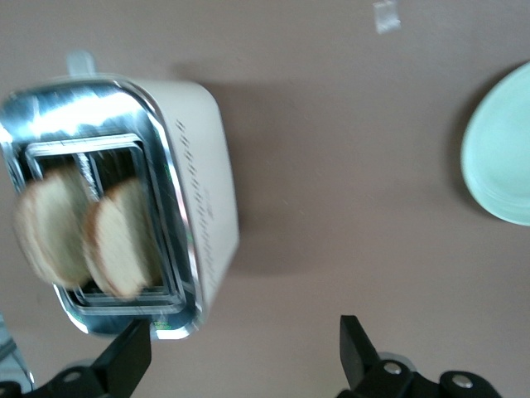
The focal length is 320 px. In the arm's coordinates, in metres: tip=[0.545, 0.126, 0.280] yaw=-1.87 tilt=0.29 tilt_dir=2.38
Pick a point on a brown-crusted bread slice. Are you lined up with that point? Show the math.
Brown-crusted bread slice: at (52, 205)
Going straight down, the gripper lands at: (287, 175)
Error right in the image: about -0.180 m
Error up in the image: about 0.026 m (as if seen from straight overhead; perspective puts the point's pixel below the landing spot)
Image right, in the arm's axes = (cos(yaw), sin(yaw)) = (cos(-1.87), sin(-1.87)) = (-0.295, -0.956)
Image up, in the arm's axes = (-sin(yaw), cos(yaw)) = (0.956, -0.295)
Move = error right * image right + error up * image up = -0.180 * (-0.295, -0.956) + 0.026 * (0.956, -0.295) = (0.078, 0.164) m
New position = tip + move = (0.545, 0.126) + (0.078, 0.164) = (0.623, 0.290) m
Length of the move = sqrt(0.078^2 + 0.164^2) = 0.182 m
Lined up (within 0.02 m)? 0.182 >= 0.02, so no
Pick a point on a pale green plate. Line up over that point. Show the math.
Pale green plate: at (495, 145)
Going straight down, the gripper lands at: (287, 175)
Error right in the image: about 0.250 m
Error up in the image: about 0.042 m
Image right, in the arm's axes = (cos(yaw), sin(yaw)) = (cos(-1.87), sin(-1.87)) = (-0.295, -0.956)
Image up, in the arm's axes = (-sin(yaw), cos(yaw)) = (0.956, -0.295)
Move = error right * image right + error up * image up = 0.250 * (-0.295, -0.956) + 0.042 * (0.956, -0.295) = (-0.034, -0.251) m
New position = tip + move = (0.545, 0.126) + (-0.034, -0.251) = (0.511, -0.125) m
Length of the move = sqrt((-0.034)^2 + (-0.251)^2) = 0.253 m
Lined up to begin with (within 0.02 m)? 0.253 >= 0.02, so no
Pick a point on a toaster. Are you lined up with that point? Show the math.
Toaster: at (120, 128)
Going straight down, the gripper lands at: (287, 175)
Error right in the image: about -0.116 m
Error up in the image: about 0.087 m
Image right, in the arm's axes = (cos(yaw), sin(yaw)) = (cos(-1.87), sin(-1.87)) = (-0.295, -0.956)
Image up, in the arm's axes = (-sin(yaw), cos(yaw)) = (0.956, -0.295)
Move = error right * image right + error up * image up = -0.116 * (-0.295, -0.956) + 0.087 * (0.956, -0.295) = (0.117, 0.085) m
New position = tip + move = (0.545, 0.126) + (0.117, 0.085) = (0.662, 0.211) m
Length of the move = sqrt(0.117^2 + 0.085^2) = 0.145 m
Lined up (within 0.02 m)? 0.145 >= 0.02, so no
